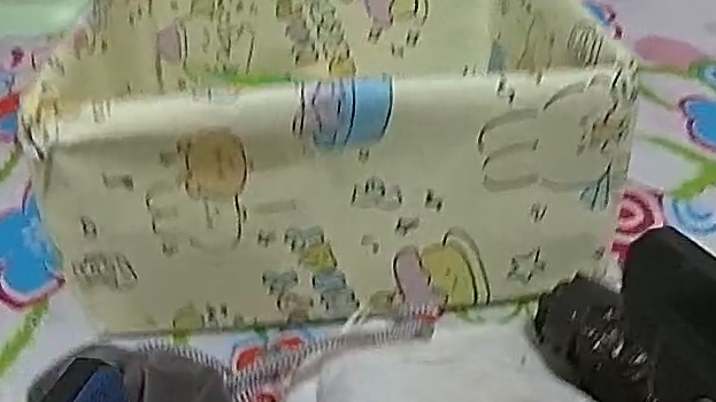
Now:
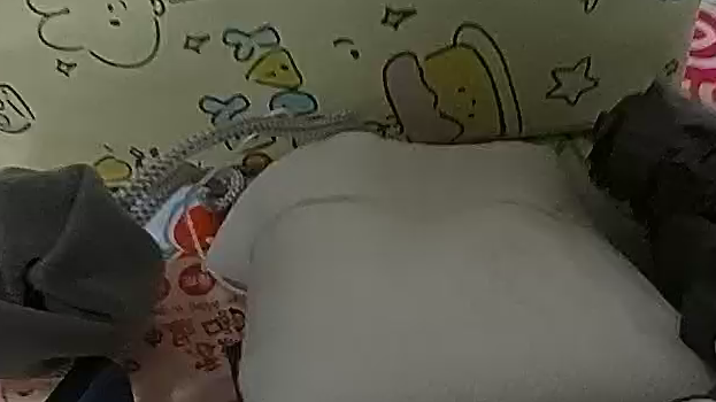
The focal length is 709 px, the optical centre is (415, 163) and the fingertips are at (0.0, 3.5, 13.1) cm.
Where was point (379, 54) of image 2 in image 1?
[392, 249]
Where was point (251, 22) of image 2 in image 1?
[304, 225]
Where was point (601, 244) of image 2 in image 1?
[553, 380]
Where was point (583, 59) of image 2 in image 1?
[533, 251]
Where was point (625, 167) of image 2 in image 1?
[560, 329]
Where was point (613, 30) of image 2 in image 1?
[554, 231]
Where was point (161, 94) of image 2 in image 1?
[236, 270]
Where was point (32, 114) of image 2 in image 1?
[137, 277]
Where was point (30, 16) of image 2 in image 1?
[147, 212]
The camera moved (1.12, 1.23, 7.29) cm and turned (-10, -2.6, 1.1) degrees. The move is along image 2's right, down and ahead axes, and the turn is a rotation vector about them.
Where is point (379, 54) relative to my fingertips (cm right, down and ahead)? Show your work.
Same point in image 1: (392, 249)
Lens distortion: small
Without the rotation = (392, 249) rotated by (10, 2.6, -1.1) degrees = (425, 125)
Parallax in y = 125 - 54 = 71 px
Pixels from centre = 125 - 163 = -38 px
Depth = (focal length · move down - pixels from centre · move ahead) / parallax = (709 · 1.23 - (-38) · 7.29) / 71 = (872.07 - (-277.02)) / 71 = 1149.09 / 71 = 16.2 cm
Right of the camera = (x - centre x) · depth / focal length = (379 - 415) · 16.2 / 709 = -0.8 cm
Down from the camera = (y - centre y) · depth / focal length = (54 - 163) · 16.2 / 709 = -2.5 cm
Offset = (right, down, depth) - fingertips = (-0.8, -2.5, 16.2) - (0.0, 3.5, 13.1) = (-0.8, -6.0, 3.1) cm
Would the fingertips close on that exact spot? no
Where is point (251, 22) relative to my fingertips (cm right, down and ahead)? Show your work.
Same point in image 1: (304, 225)
Lens distortion: small
Without the rotation = (304, 225) rotated by (10, 2.6, -1.1) degrees = (337, 103)
Parallax in x = 337 - 251 = 86 px
Pixels from centre = 337 - 415 = -78 px
Depth = (focal length · move right - pixels from centre · move ahead) / parallax = (709 · 1.12 - (-78) · 7.29) / 86 = (794.08 - (-568.62)) / 86 = 1362.7 / 86 = 15.8 cm
Right of the camera ≈ -3.8 cm
Down from the camera ≈ -3.2 cm
Offset = (right, down, depth) - fingertips = (-3.8, -3.2, 15.8) - (0.0, 3.5, 13.1) = (-3.8, -6.7, 2.7) cm
Would the fingertips close on that exact spot? no
